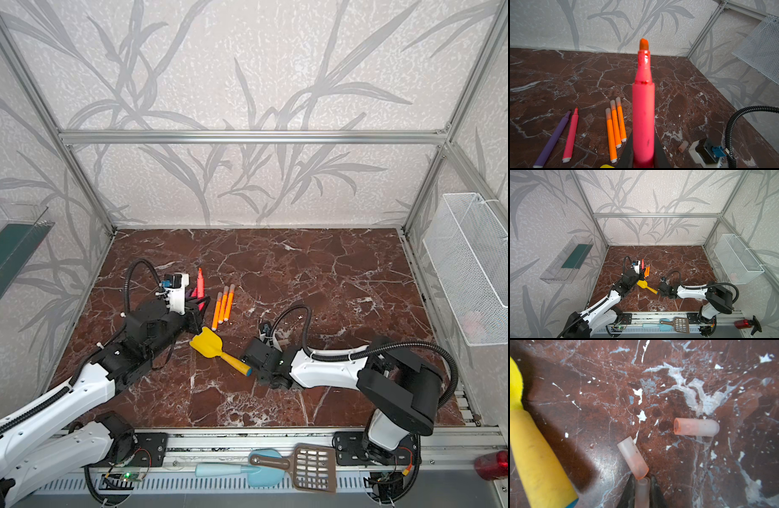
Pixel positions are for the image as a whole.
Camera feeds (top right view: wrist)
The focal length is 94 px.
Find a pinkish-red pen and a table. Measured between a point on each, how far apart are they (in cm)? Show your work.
Pinkish-red pen: pixel (643, 104), depth: about 6.1 cm
Table: pixel (691, 87), depth: about 53.4 cm
Gap across the image: about 27.0 cm
Depth gap = 53.4 - 6.1 = 47.3 cm
Distance = sqrt(gap across the image^2 + depth gap^2) = sqrt(27.0^2 + 47.3^2) = 54.5 cm
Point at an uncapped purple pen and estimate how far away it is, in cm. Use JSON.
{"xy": [552, 139], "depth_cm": 21.4}
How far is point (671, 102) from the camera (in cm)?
41.2
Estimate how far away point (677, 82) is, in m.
0.52
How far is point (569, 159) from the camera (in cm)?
20.6
